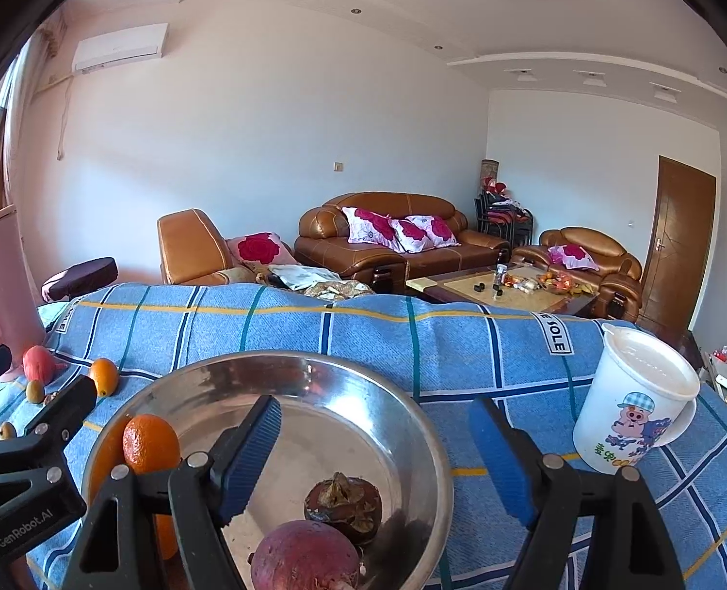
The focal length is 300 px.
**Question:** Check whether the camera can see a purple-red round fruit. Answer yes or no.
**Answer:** Yes.

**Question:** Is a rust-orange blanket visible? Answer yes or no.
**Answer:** No.

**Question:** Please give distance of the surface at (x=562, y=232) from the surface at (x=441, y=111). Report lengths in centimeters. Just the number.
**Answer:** 215

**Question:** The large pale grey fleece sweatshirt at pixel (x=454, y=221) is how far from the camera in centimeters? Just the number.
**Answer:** Not found.

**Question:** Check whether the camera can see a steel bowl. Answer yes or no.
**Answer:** Yes.

